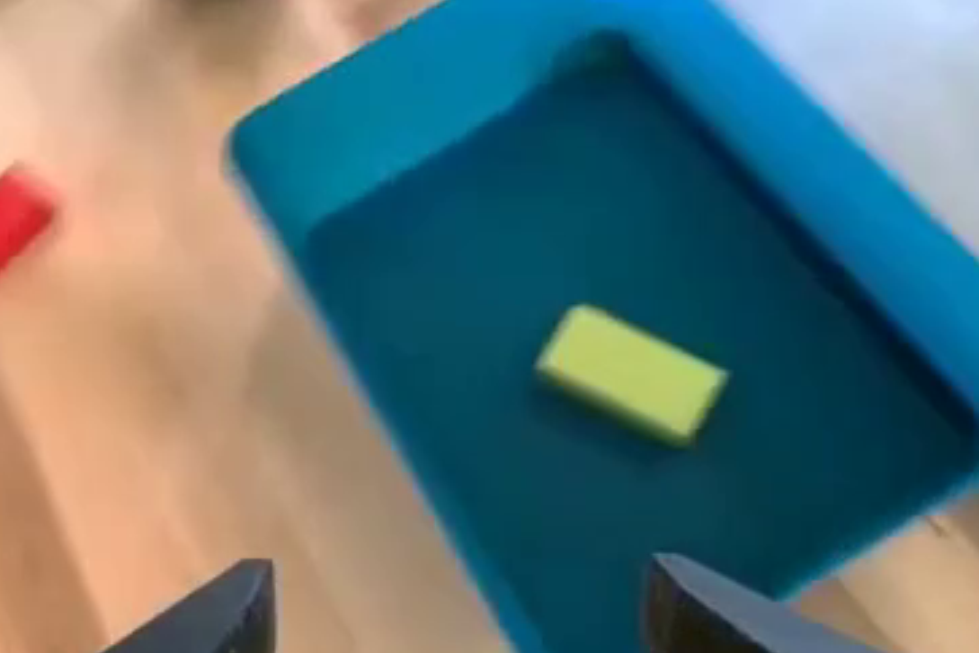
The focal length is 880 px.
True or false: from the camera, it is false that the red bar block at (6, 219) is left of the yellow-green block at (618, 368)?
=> False.
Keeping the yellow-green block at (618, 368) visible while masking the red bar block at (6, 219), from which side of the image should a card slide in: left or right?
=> Left.
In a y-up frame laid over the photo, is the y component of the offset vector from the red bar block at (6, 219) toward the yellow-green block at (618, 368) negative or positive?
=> Negative.
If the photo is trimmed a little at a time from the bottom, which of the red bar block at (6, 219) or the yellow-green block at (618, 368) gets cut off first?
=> The yellow-green block.
